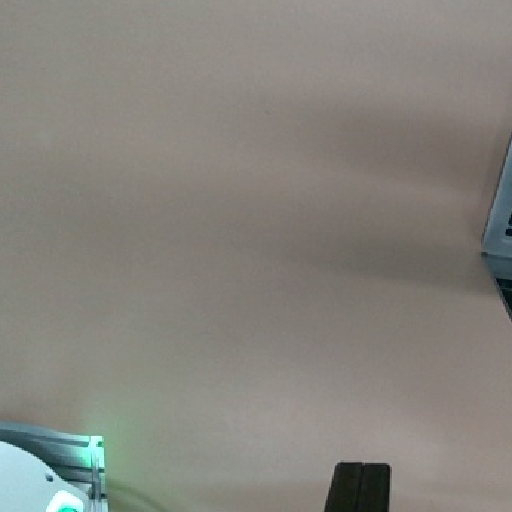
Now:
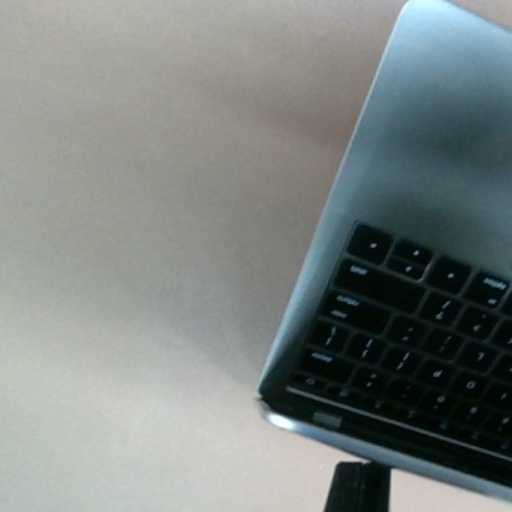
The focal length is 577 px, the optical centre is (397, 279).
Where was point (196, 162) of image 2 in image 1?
[442, 94]
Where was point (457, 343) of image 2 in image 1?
out of view
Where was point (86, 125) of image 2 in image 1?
[378, 85]
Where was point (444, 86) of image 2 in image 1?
out of view
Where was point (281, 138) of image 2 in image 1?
[491, 68]
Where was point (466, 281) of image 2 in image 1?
out of view
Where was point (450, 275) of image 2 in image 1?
out of view
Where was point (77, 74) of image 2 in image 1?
[375, 55]
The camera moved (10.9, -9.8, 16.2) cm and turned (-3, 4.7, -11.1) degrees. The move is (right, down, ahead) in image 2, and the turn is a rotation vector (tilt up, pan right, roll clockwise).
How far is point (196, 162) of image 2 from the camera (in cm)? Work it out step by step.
Same point in image 1: (442, 94)
Lens distortion: small
Without the rotation = (442, 94) rotated by (3, -4.7, 11.1) degrees = (433, 69)
Shift in x = 433 − 196 = 237 px
Pixels from centre = 433 − 397 = 36 px
Depth = (focal length × move right − pixels from centre × move ahead) / shift = (577 × 10.9 − 36 × 16.2) / 237 = (6289.3 − 583.2) / 237 = 5706.1 / 237 = 24.1 cm
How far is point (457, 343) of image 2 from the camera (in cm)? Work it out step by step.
Same point in image 1: out of view, so can't triangulate
Depth by eye ≈ 27.7 cm
